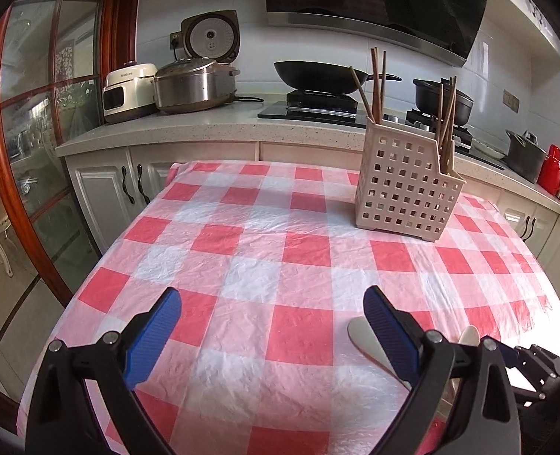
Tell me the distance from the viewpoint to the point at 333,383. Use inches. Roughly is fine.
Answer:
6
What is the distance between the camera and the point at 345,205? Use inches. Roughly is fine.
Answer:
14
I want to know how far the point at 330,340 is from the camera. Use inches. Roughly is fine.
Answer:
7
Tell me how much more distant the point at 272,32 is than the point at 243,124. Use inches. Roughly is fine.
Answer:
11
